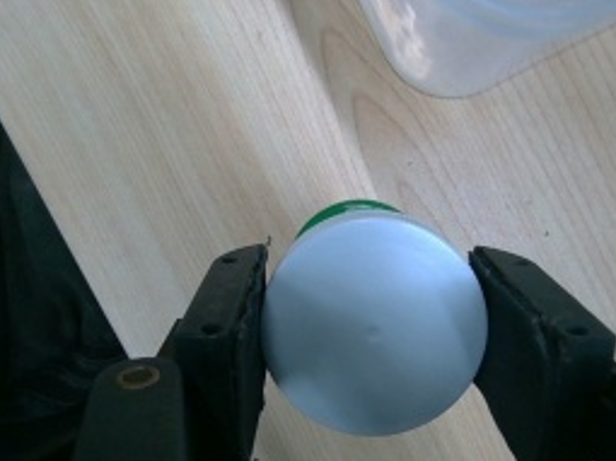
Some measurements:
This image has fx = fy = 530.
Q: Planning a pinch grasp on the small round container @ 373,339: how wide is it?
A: approx. 0.037 m
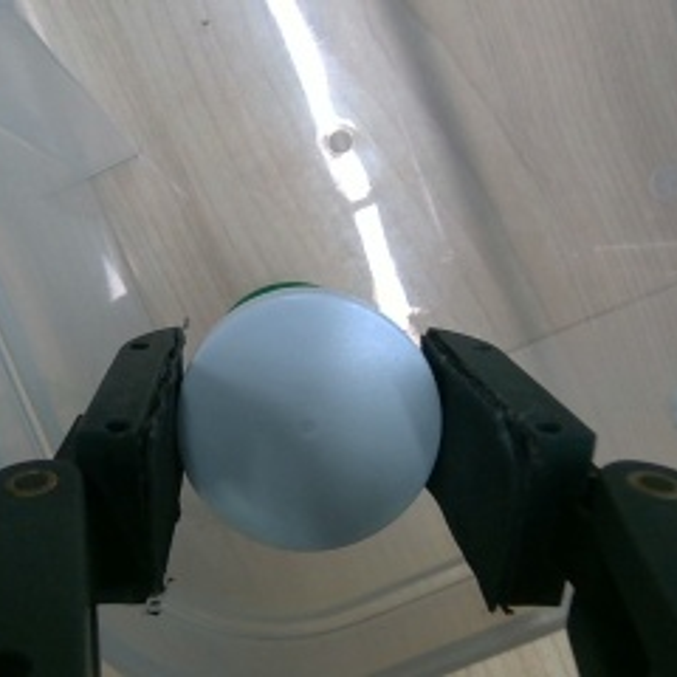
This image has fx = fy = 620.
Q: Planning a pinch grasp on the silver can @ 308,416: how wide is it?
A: approx. 0.037 m
